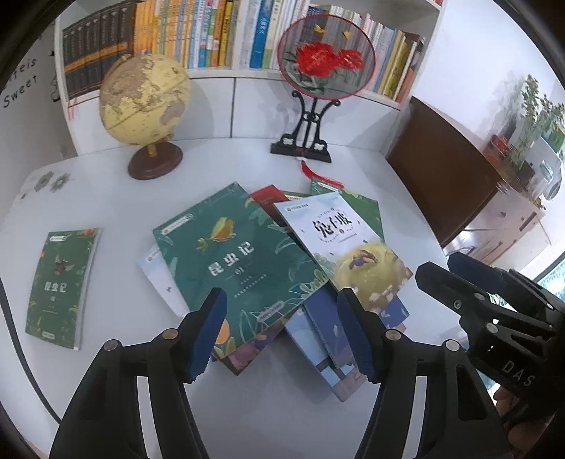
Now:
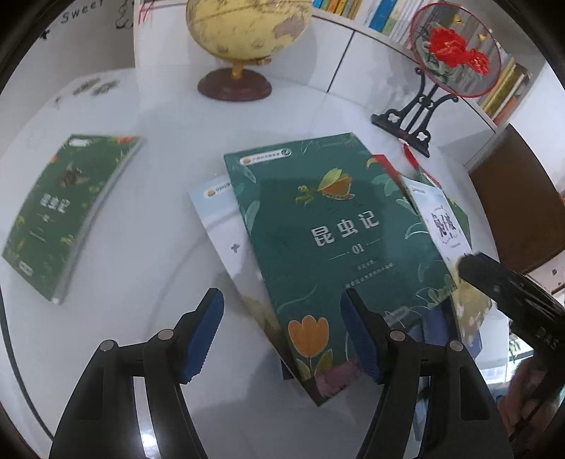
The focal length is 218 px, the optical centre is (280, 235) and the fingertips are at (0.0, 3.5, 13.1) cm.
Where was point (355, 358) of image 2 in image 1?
[252, 341]
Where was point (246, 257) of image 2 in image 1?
[175, 293]
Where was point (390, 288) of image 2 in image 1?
[266, 291]
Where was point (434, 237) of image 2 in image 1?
[311, 242]
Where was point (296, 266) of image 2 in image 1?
[202, 291]
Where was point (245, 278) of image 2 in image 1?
[177, 306]
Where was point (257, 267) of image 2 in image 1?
[182, 298]
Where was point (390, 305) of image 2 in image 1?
[269, 302]
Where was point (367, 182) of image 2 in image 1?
[246, 219]
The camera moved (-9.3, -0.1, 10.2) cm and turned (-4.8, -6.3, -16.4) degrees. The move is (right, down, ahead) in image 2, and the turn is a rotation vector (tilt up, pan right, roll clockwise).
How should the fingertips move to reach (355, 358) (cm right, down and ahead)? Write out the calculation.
In image 1: (252, 341)
Lens distortion: too large to triangulate
Depth ≈ 13.6 cm
Right of the camera ≈ 5.6 cm
Down from the camera ≈ 9.1 cm
Offset = (right, down, depth) - fingertips = (5.6, 9.1, 13.6) - (0.0, 3.5, 13.1) = (5.6, 5.6, 0.5) cm
Between the fingers? no
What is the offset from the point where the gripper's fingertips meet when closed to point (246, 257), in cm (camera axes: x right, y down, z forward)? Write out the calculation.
In image 1: (175, 293)
Lens distortion: too large to triangulate
Depth ≈ 17.0 cm
Right of the camera = (x - centre x) * depth / focal length = (246 - 280) * 17.0 / 218 = -2.7 cm
Down from the camera = (y - centre y) * depth / focal length = (257 - 235) * 17.0 / 218 = 1.7 cm
Offset = (right, down, depth) - fingertips = (-2.7, 1.7, 17.0) - (0.0, 3.5, 13.1) = (-2.7, -1.8, 3.9) cm
Between the fingers? no
